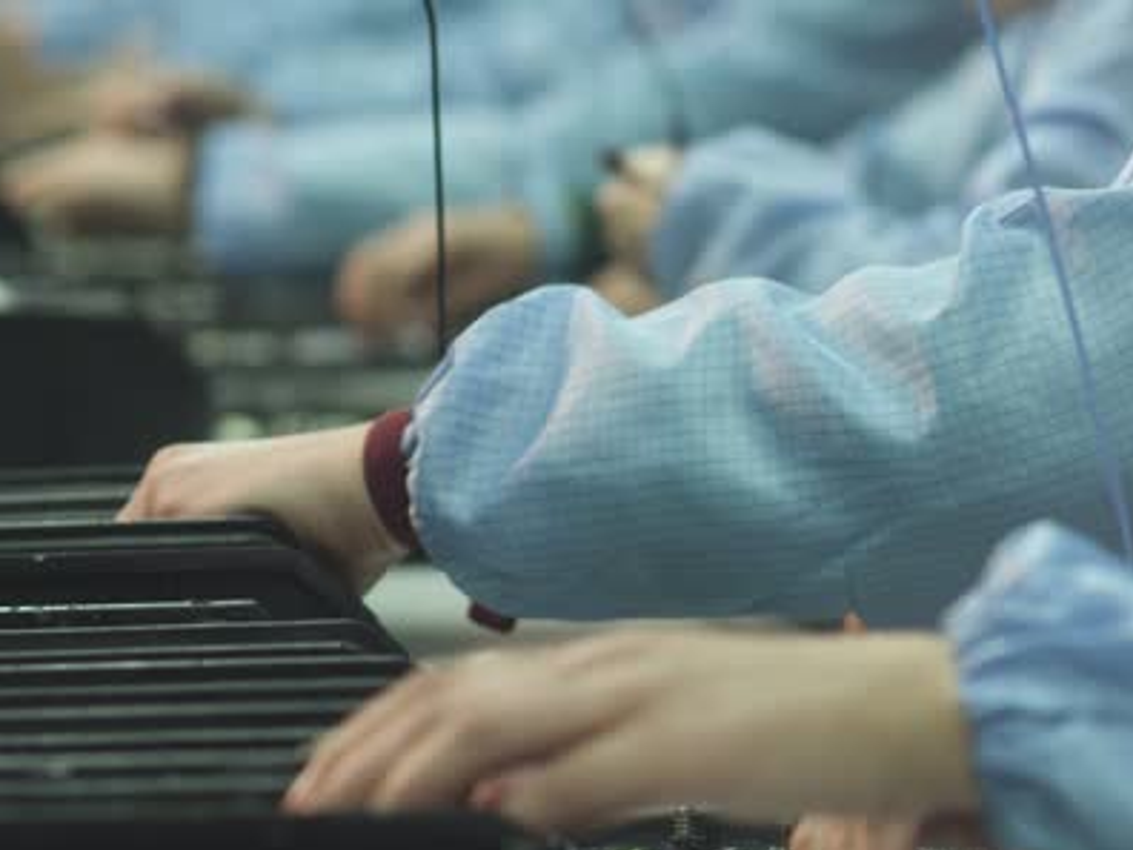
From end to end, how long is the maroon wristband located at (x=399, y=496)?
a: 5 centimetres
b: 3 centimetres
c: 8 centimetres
c: 8 centimetres
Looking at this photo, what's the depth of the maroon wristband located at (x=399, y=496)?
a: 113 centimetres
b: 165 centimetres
b: 165 centimetres
